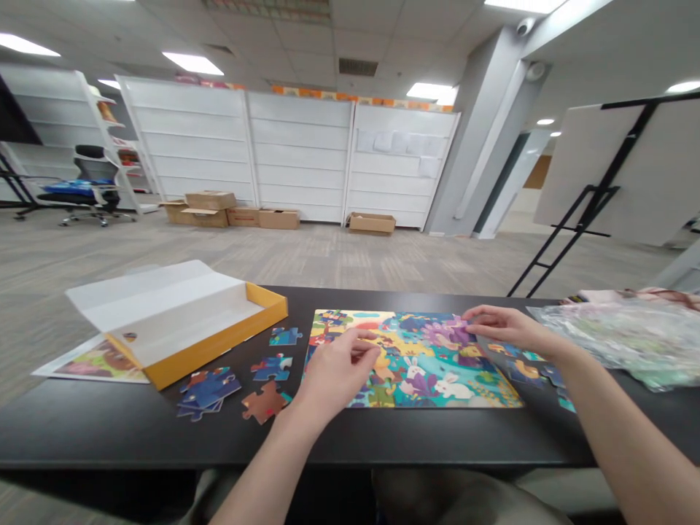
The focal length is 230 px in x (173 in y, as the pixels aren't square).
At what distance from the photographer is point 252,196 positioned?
2.87 metres

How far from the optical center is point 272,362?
0.34 meters

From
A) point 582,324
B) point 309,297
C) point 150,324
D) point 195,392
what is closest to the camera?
point 195,392

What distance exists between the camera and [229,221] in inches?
108.79

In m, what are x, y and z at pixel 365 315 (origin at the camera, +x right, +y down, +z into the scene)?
(0.032, 0.148, 0.470)

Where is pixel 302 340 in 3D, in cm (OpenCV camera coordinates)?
(-8.4, 18.0, 39.2)

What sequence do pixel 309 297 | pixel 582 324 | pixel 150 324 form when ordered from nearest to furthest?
1. pixel 150 324
2. pixel 582 324
3. pixel 309 297

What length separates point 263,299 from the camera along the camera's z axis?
17.87 inches

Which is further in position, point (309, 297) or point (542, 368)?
point (309, 297)

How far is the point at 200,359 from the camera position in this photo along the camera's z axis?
32.0 cm

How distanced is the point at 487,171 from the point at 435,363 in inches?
124.82

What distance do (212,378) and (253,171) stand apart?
3011mm

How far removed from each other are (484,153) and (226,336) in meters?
3.18

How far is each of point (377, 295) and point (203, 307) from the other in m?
1.37

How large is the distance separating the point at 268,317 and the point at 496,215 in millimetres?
3564

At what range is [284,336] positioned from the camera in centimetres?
39.9

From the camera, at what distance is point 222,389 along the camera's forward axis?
0.953 feet

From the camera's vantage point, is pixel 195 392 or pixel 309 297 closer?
pixel 195 392

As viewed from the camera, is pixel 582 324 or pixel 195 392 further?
pixel 582 324

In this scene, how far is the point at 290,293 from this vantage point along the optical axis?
1.52 metres

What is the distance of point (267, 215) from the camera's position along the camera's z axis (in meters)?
2.75

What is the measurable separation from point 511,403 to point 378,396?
185mm

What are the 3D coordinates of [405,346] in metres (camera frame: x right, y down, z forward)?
(0.097, 0.196, 0.394)
